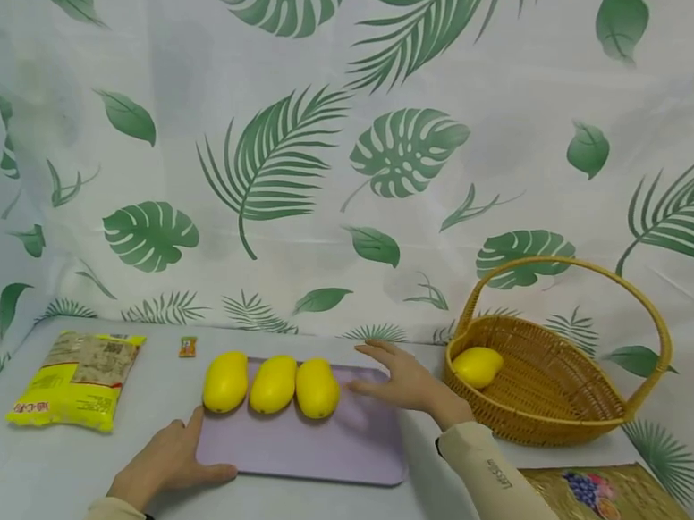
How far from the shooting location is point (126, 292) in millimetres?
703

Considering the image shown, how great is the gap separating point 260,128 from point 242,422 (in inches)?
18.15

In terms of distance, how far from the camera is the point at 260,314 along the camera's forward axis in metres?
0.777

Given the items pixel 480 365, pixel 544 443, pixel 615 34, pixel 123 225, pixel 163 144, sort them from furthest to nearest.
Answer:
pixel 480 365, pixel 544 443, pixel 123 225, pixel 163 144, pixel 615 34

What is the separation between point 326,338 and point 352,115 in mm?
454

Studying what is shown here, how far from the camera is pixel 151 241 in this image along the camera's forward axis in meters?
0.657

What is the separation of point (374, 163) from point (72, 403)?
0.551 meters

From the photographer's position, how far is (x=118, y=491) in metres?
0.414

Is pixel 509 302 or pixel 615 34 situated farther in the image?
pixel 509 302

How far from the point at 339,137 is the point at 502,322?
0.510 meters

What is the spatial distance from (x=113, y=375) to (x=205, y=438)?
181 millimetres

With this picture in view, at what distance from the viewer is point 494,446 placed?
48.1cm

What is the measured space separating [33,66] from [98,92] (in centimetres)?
8.1

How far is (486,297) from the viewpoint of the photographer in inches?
32.33

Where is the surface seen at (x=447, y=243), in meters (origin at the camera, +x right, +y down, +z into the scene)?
(0.153, -0.028, 0.701)

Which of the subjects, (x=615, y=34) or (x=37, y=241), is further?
(x=37, y=241)

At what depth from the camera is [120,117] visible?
0.520 meters

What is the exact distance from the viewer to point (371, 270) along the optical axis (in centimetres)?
71.4

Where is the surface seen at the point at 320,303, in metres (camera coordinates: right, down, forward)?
(-0.048, 0.087, 0.766)

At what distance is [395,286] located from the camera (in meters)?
0.746

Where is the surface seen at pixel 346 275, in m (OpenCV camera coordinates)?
(-0.003, 0.028, 0.716)

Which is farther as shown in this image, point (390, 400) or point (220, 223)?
point (220, 223)

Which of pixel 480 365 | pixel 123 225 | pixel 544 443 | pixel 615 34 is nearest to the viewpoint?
pixel 615 34
